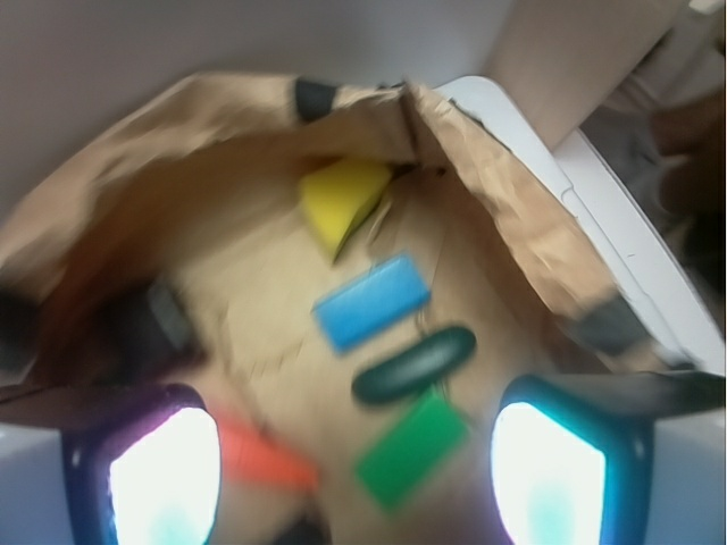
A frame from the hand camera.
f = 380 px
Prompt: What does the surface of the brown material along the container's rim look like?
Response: It looks creased and crumpled, with a few dark patches along it.

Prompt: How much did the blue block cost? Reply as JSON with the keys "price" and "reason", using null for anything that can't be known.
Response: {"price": null, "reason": "The price can't be told from the photo."}

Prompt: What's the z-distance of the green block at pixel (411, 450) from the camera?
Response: 17.8 cm

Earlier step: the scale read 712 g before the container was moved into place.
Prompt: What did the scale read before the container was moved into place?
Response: The scale read 712 g.

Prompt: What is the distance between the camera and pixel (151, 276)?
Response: 18.9 cm

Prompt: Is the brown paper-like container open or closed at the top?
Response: Open at the top

